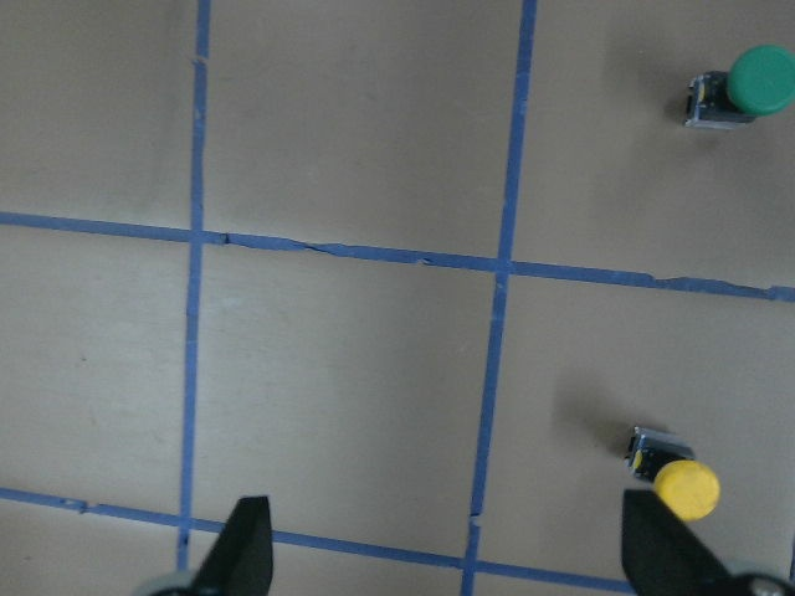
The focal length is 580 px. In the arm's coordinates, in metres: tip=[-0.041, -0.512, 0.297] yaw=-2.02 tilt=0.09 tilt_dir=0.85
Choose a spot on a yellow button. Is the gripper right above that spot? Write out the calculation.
Yellow button: pixel (686, 484)
Where the gripper would land: (450, 336)
Gap right in the image ≈ 0.157 m
Gap up in the image ≈ -0.090 m
Image right, in the arm's axes = (cos(yaw), sin(yaw)) = (cos(-2.02), sin(-2.02)) = (-0.434, -0.901)
Image up, in the arm's axes = (-sin(yaw), cos(yaw)) = (0.901, -0.434)
Move = gap right × image right + gap up × image up = 0.157 × (-0.434, -0.901) + (-0.090) × (0.901, -0.434) = (-0.149, -0.102) m
New position = tip + move = (-0.041, -0.512) + (-0.149, -0.102) = (-0.190, -0.614) m
Distance to move = √((-0.149)² + (-0.102)²) = 0.181 m
Lined up (within 0.02 m)? 0.181 ≥ 0.02, so no
